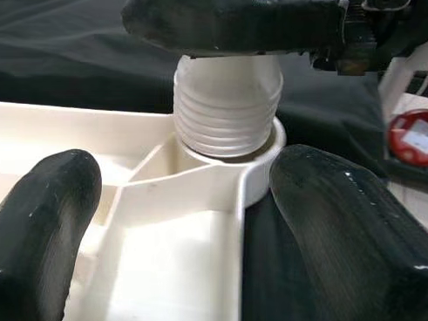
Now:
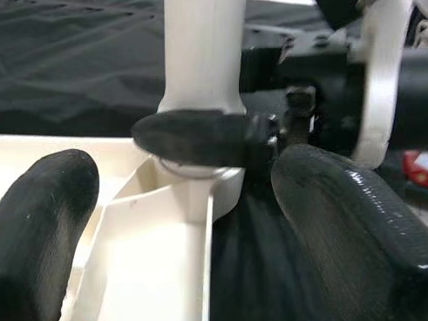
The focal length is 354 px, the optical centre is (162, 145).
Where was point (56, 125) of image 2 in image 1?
[29, 82]
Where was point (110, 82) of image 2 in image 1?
[89, 41]
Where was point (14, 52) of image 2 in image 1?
out of view
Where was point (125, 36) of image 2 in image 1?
out of view
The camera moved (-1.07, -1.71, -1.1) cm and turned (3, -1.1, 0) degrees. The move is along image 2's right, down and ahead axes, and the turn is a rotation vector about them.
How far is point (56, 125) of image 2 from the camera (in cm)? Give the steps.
Same point in image 1: (29, 82)
Lens distortion: small
With the camera's turn undone = (29, 82) rotated by (-3, 1.1, 0) degrees = (38, 101)
Shift in y = 101 - 125 = -24 px
Pixels from centre = 101 - 145 = -44 px
Depth = (focal length × move down - pixels from centre × move ahead) / shift = (354 × (-1.71) - (-44) × (-1.1)) / (-24) = (-605.34 - 48.4) / (-24) = -653.74 / (-24) = 27.2 cm
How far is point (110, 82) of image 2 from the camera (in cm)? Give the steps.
Same point in image 1: (89, 41)
Lens distortion: small
With the camera's turn undone = (89, 41) rotated by (-3, 1.1, 0) degrees = (97, 61)
Shift in y = 61 - 82 = -21 px
Pixels from centre = 61 - 145 = -84 px
Depth = (focal length × move down - pixels from centre × move ahead) / shift = (354 × (-1.71) - (-84) × (-1.1)) / (-21) = (-605.34 - 92.4) / (-21) = -697.74 / (-21) = 33.2 cm
